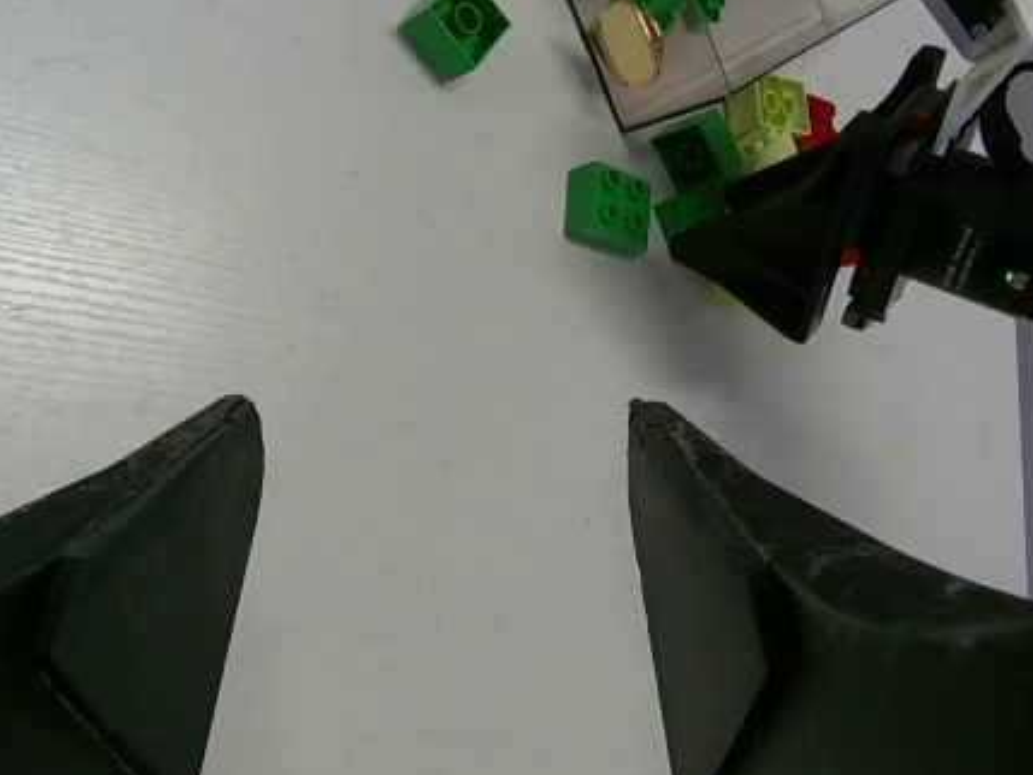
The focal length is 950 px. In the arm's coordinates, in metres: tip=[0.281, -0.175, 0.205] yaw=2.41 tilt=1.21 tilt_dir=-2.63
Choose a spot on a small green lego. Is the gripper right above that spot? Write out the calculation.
Small green lego: at (608, 198)
Going straight down, the gripper lands at: (68, 463)
Gap right in the image ≈ 0.217 m
Gap up in the image ≈ 0.125 m
Image right, in the arm's axes = (cos(yaw), sin(yaw)) = (cos(2.41), sin(2.41)) = (-0.744, 0.668)
Image up, in the arm's axes = (-sin(yaw), cos(yaw)) = (-0.668, -0.744)
Move = gap right × image right + gap up × image up = 0.217 × (-0.744, 0.668) + 0.125 × (-0.668, -0.744) = (-0.245, 0.052) m
Target = tip + move = (0.281, -0.175) + (-0.245, 0.052) = (0.036, -0.123) m
Distance to move = √((-0.245)² + 0.052²) = 0.250 m
Lined up (within 0.02 m)? 0.250 ≥ 0.02, so no
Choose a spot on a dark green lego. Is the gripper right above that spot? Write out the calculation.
Dark green lego: at (699, 155)
Going straight down, the gripper lands at: (68, 463)
Gap right in the image ≈ 0.278 m
Gap up in the image ≈ 0.160 m
Image right, in the arm's axes = (cos(yaw), sin(yaw)) = (cos(2.41), sin(2.41)) = (-0.744, 0.668)
Image up, in the arm's axes = (-sin(yaw), cos(yaw)) = (-0.668, -0.744)
Move = gap right × image right + gap up × image up = 0.278 × (-0.744, 0.668) + 0.160 × (-0.668, -0.744) = (-0.314, 0.067) m
Target = tip + move = (0.281, -0.175) + (-0.314, 0.067) = (-0.033, -0.108) m
Distance to move = √((-0.314)² + 0.067²) = 0.321 m
Lined up (within 0.02 m)? 0.321 ≥ 0.02, so no
